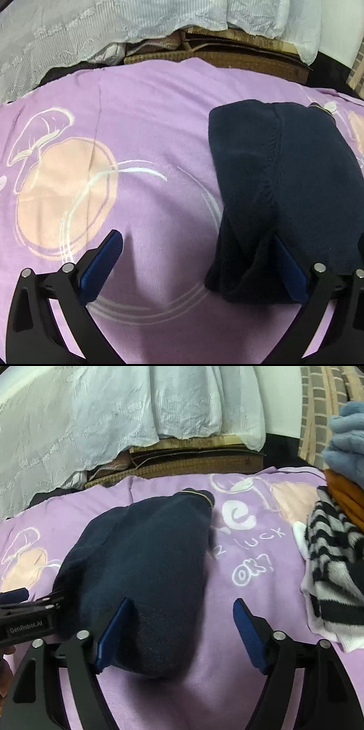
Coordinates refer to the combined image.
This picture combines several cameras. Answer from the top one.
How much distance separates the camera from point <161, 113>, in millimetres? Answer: 220 mm
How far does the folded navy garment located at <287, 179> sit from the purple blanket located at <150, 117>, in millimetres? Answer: 181 mm
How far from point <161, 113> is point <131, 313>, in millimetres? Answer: 225 mm
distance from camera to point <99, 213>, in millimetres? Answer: 138 mm
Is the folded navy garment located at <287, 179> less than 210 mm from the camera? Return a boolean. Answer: true
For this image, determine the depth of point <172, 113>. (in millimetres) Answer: 220 mm
